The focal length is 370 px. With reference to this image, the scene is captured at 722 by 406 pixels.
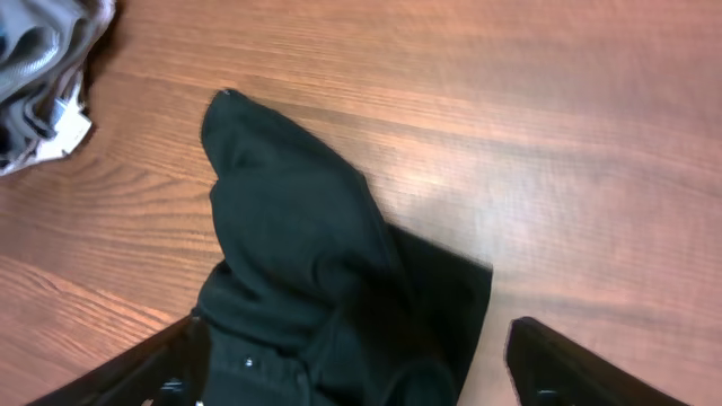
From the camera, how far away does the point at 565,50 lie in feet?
0.909

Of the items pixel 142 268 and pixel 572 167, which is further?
pixel 142 268

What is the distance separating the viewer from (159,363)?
0.236ft

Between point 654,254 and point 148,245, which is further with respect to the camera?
point 148,245

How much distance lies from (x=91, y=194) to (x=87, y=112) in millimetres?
86

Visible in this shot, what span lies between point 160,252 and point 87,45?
0.204 metres

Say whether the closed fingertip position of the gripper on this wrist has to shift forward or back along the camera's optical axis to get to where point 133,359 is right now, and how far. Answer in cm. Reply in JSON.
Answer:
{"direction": "back", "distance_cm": 2.7}

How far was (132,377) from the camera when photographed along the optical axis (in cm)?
6.4

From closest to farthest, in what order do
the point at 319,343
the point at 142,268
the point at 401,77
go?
the point at 319,343
the point at 401,77
the point at 142,268

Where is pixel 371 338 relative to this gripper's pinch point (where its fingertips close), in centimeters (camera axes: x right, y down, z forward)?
(0.9, 5.2, 13.5)

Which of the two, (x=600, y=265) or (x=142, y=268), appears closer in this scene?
(x=600, y=265)

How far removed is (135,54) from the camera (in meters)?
0.366

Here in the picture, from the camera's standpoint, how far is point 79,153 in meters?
0.368

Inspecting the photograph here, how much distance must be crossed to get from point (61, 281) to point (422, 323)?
0.351m

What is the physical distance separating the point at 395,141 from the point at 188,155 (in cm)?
19.2

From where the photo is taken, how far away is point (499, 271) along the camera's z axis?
0.888 feet

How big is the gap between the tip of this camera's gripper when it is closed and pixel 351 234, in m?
0.159

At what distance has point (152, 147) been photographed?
13.76 inches

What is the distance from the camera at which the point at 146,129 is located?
1.159ft

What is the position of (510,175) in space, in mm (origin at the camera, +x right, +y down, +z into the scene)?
(116, -20, 276)

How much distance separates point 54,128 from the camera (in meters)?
0.353

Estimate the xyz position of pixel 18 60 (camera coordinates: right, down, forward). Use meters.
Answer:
(-0.288, -0.120, 0.308)

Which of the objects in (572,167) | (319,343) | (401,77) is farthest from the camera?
(401,77)

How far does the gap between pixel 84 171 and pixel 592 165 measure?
45.7cm

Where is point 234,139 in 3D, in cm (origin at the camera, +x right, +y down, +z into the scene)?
(-9.3, -4.7, 27.6)

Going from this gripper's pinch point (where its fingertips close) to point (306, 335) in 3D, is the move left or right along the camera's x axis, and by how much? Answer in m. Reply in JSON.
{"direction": "left", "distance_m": 0.035}

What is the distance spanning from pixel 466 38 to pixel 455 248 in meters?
0.169
